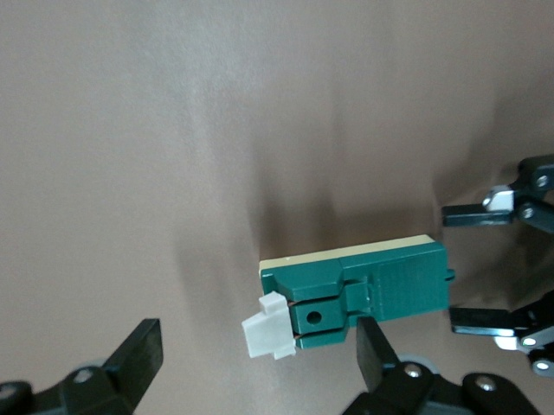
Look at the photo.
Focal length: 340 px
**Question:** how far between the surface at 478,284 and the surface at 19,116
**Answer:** 332 mm

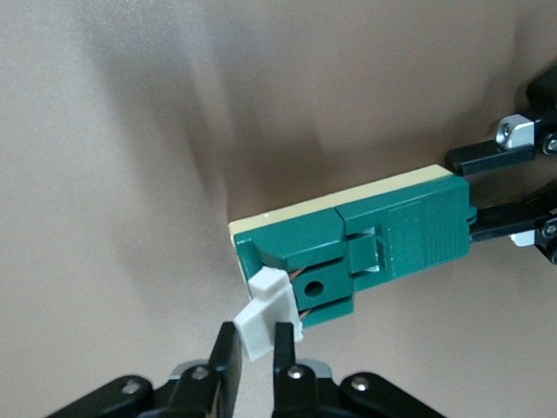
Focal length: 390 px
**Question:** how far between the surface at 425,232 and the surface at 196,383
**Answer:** 131 mm

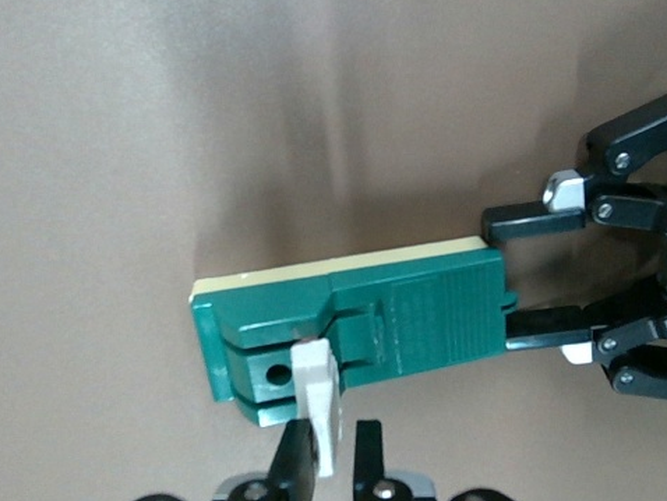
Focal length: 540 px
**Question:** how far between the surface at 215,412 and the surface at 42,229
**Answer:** 102 mm

